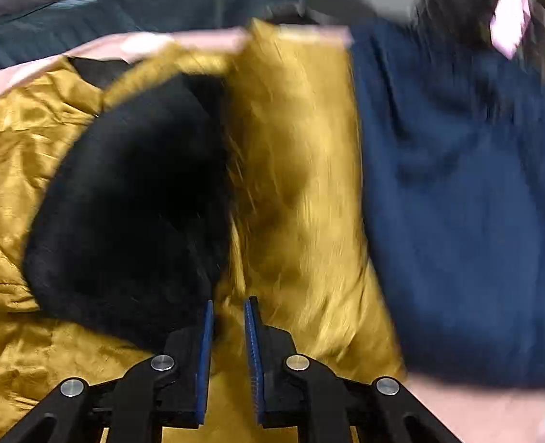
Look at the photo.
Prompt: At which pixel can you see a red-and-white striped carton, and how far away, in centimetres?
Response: There isn't a red-and-white striped carton in this view.

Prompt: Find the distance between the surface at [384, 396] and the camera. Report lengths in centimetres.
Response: It's roughly 6.1 cm from the lens.

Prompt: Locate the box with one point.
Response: I can't tell, because I don't see any box.

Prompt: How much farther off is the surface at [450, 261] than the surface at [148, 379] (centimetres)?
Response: The gap is 9.8 cm.

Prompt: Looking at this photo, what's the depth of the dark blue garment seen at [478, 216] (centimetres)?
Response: The dark blue garment seen at [478, 216] sits about 16.6 cm away.

